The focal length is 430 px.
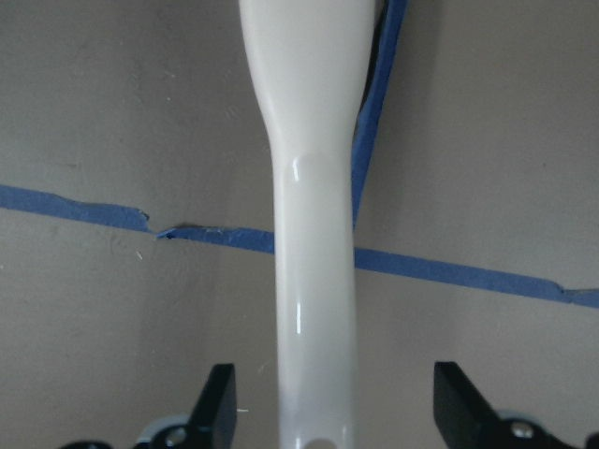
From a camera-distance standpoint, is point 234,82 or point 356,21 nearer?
point 356,21

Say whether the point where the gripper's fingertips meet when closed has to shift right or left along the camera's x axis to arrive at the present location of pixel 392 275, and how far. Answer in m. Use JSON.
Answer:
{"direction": "right", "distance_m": 0.030}

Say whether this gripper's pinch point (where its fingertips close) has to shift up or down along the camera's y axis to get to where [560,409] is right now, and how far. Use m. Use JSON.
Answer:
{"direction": "down", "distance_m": 0.038}

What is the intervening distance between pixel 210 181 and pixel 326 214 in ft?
0.267

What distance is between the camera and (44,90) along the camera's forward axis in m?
0.172

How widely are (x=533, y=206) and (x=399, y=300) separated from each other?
0.073 m

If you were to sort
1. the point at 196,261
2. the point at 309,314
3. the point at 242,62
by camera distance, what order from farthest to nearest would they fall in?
the point at 196,261 → the point at 242,62 → the point at 309,314

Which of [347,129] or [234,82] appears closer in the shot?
[347,129]

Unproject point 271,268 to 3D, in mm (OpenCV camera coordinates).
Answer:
(-15, 21, 196)

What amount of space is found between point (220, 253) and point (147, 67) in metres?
0.082

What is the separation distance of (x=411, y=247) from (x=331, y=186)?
0.291ft

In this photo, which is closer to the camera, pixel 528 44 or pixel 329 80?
pixel 329 80

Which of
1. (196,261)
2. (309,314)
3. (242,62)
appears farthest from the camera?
(196,261)

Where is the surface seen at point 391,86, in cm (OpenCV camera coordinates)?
(3.5, -5.5, 17.5)

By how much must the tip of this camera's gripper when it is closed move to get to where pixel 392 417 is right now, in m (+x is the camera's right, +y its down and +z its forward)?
(0.034, 0.041, 0.063)

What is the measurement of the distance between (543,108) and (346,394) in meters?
0.142

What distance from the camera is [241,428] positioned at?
0.221 m

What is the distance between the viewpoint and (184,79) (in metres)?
0.172

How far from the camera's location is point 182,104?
17.5 centimetres

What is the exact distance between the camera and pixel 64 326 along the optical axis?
0.202 m

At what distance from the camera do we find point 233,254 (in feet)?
0.637

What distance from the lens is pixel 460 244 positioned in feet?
0.644

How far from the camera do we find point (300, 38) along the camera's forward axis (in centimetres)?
11.6

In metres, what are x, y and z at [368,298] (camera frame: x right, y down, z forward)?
(0.030, 0.036, 0.202)

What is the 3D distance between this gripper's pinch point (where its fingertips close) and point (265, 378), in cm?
6.4

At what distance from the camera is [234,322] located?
20.4 centimetres

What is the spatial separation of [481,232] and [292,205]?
11.3cm
